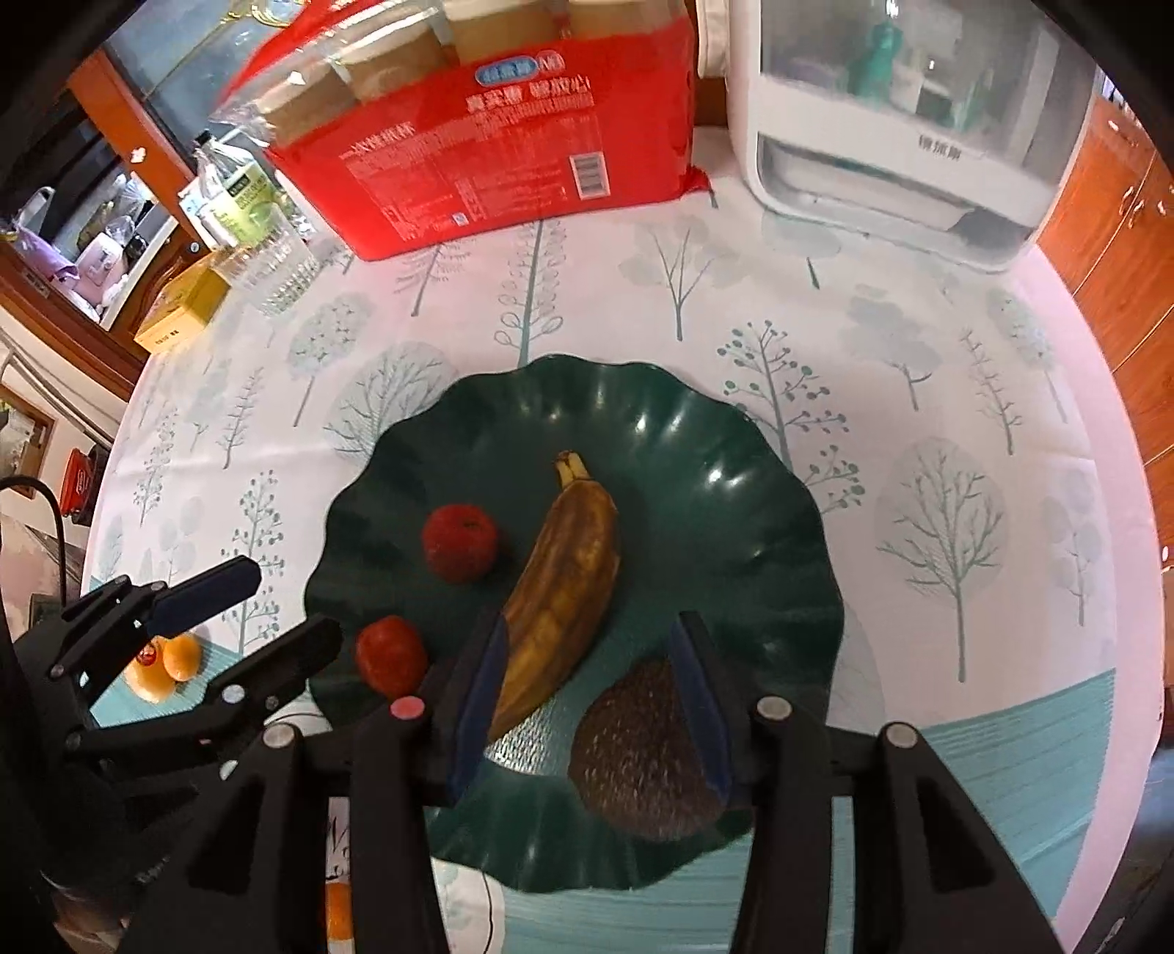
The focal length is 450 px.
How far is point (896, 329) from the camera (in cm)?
21.5
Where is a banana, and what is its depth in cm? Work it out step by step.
Position in the image: (556, 604)
Endpoints: (513, 590), (598, 620)
Size in the image = √((598 - 513)² + (620 - 590)²) = 90 px
Actual size ≈ 3.4 cm
Depth = focal length · actual size / size in the image = 450 · 3.4 / 90 = 17.0 cm
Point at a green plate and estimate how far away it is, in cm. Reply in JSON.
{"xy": [719, 531], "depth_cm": 18.3}
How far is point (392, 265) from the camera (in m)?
0.304
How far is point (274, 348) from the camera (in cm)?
30.2
